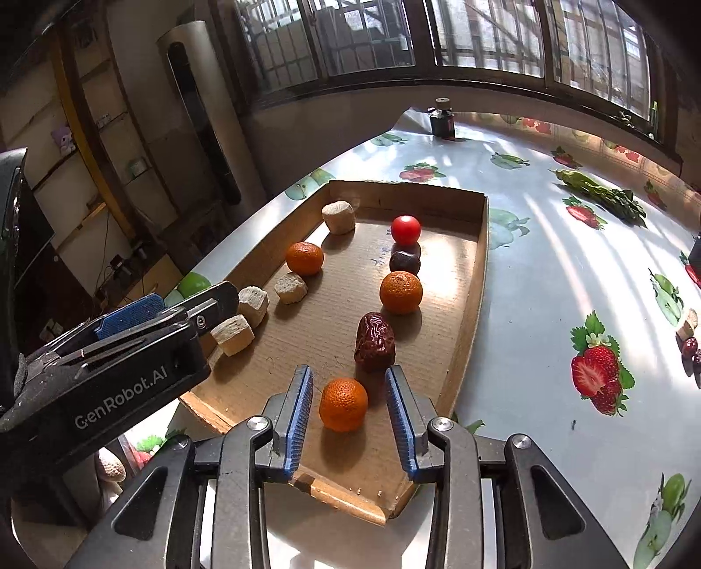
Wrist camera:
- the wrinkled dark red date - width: 1 inch.
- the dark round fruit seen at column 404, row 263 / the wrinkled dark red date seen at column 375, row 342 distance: 3 inches.
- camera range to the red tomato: 9 inches.
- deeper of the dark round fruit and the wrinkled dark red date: The dark round fruit.
